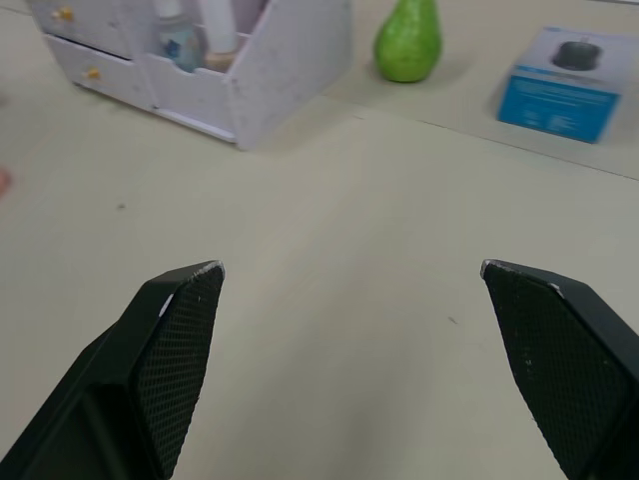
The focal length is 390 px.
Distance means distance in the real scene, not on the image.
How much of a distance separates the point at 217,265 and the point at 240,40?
27.2 cm

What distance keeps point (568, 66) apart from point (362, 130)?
6.93 inches

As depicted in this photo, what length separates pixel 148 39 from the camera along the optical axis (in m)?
0.35

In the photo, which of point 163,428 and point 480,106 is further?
point 480,106

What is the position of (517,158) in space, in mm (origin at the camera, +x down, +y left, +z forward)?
(-64, -161, 317)

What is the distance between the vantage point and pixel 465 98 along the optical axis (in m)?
0.38

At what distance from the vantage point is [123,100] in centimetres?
40.1

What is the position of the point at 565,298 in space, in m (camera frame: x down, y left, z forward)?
(0.011, -0.046, 0.072)

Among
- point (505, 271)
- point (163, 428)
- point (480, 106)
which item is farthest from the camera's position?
point (480, 106)

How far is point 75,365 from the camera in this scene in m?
0.06

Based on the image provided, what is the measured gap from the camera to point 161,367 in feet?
0.21

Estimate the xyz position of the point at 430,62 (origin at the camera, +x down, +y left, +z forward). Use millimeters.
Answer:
(-181, -115, 403)

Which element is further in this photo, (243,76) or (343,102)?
(343,102)

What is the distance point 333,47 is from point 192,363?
396mm

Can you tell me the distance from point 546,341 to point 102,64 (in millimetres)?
440

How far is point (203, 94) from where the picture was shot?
1.086 ft

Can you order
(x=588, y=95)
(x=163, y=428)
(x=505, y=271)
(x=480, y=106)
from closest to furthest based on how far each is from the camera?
(x=163, y=428)
(x=505, y=271)
(x=588, y=95)
(x=480, y=106)

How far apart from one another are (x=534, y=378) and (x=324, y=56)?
384mm

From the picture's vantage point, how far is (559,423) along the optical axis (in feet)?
0.23

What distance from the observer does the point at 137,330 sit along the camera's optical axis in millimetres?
64

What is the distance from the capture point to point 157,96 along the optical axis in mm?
375

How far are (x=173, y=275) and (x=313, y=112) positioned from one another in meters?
0.33

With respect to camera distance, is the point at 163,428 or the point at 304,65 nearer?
the point at 163,428
